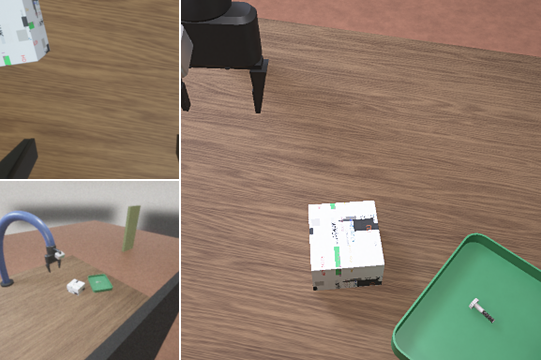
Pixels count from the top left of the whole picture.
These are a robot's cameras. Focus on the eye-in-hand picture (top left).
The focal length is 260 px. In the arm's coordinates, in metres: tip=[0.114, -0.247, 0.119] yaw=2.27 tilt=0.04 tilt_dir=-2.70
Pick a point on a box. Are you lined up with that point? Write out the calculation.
Box: at (1, 33)
Where the gripper would land: (114, 52)
Gap right in the picture ≈ -0.109 m
Gap up in the picture ≈ 0.035 m
Picture right, in the arm's axes = (cos(yaw), sin(yaw)) = (cos(2.27), sin(2.27)) = (-0.644, 0.765)
Picture up, in the arm's axes = (-sin(yaw), cos(yaw)) = (-0.765, -0.644)
Move = gap right · picture right + gap up · picture up = -0.109 · (-0.644, 0.765) + 0.035 · (-0.765, -0.644) = (0.043, -0.106) m
New position = tip + move = (0.114, -0.247) + (0.043, -0.106) = (0.157, -0.353) m
Length of the move = √(0.043² + (-0.106)²) = 0.114 m
Lined up (within 0.02 m)? 0.114 ≥ 0.02, so no
